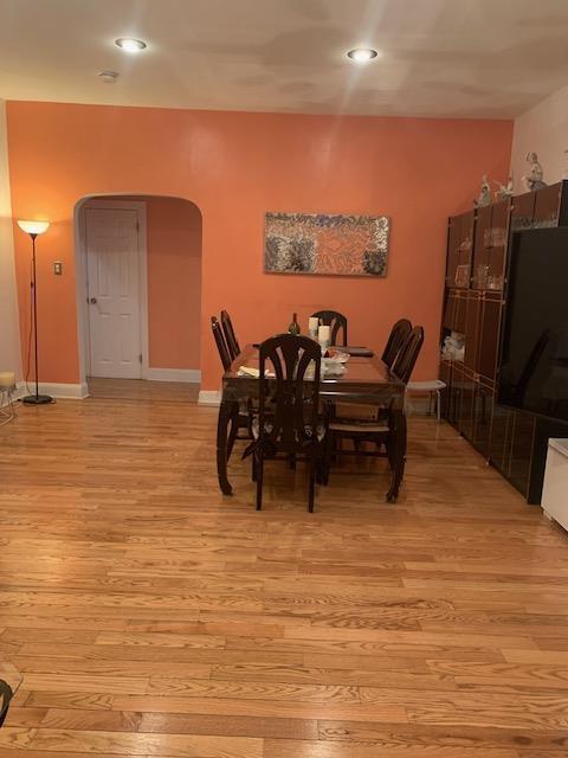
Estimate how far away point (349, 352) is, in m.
4.56
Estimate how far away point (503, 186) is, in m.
4.26
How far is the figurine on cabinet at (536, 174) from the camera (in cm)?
394.3
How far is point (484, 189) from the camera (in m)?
4.68
